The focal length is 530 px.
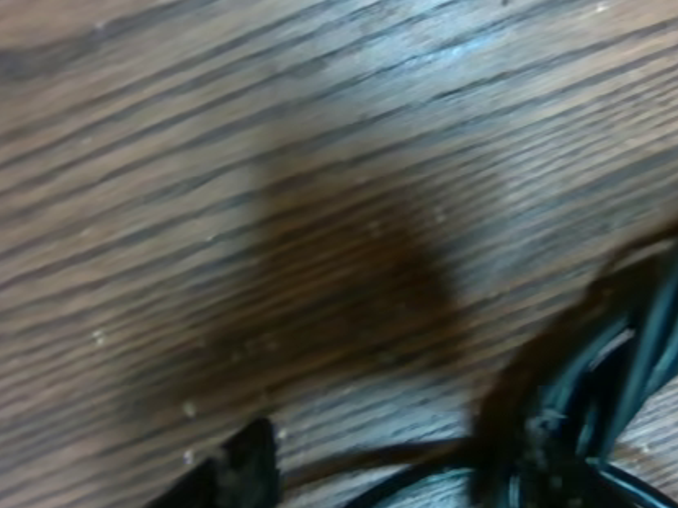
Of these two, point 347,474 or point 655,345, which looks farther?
point 347,474

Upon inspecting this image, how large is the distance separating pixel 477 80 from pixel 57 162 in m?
0.080

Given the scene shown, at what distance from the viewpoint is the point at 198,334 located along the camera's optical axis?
11.0 centimetres

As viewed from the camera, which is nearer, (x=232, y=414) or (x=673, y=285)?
(x=673, y=285)

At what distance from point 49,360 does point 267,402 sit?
0.144 ft

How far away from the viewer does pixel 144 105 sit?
103mm

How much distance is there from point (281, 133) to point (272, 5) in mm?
22

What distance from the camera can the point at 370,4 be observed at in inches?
3.80

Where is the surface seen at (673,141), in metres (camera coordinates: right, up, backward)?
(0.065, 0.022, -0.096)

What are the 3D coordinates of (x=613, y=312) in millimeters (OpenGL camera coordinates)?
(54, -12, -98)

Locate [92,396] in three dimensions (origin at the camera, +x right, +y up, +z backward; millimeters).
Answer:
(-50, -29, -114)

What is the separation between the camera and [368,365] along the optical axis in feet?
0.357

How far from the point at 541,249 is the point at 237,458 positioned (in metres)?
0.067

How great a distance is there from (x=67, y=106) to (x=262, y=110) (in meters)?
0.035

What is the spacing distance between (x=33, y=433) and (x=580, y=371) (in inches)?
4.41

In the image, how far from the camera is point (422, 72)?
0.321 feet

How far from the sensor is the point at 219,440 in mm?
114

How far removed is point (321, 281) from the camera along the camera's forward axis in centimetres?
10.6

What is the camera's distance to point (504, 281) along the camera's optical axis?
10.4 centimetres

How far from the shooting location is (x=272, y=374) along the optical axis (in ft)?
0.363
